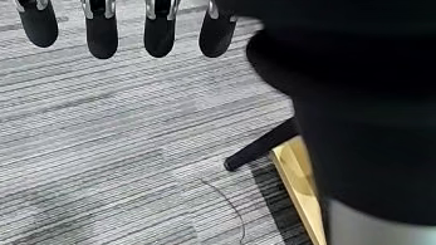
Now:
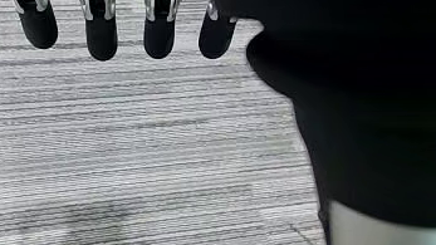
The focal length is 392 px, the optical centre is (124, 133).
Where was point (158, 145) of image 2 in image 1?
[66, 126]
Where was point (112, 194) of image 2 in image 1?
[24, 183]
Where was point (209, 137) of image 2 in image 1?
[115, 110]
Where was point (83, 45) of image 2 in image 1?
out of view
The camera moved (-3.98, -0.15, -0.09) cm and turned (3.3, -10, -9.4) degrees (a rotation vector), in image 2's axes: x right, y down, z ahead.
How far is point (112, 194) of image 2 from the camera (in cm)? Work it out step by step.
Match in image 1: (24, 183)
Lens distortion: small
Without the rotation = (24, 183) rotated by (-3.3, 10, 9.4) degrees = (85, 193)
Shift in x = 85 - 112 = -27 px
Pixels from centre = 85 - 124 = -39 px
Depth = (focal length × move right - pixels from centre × move ahead) / shift = (392 × (-3.98) - (-39) × (-0.09)) / (-27) = (-1560.16 - 3.51) / (-27) = -1563.67 / (-27) = 57.9 cm
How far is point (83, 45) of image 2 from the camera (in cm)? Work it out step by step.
Match in image 1: out of view, so can't triangulate
Depth by eye ≈ 68.3 cm
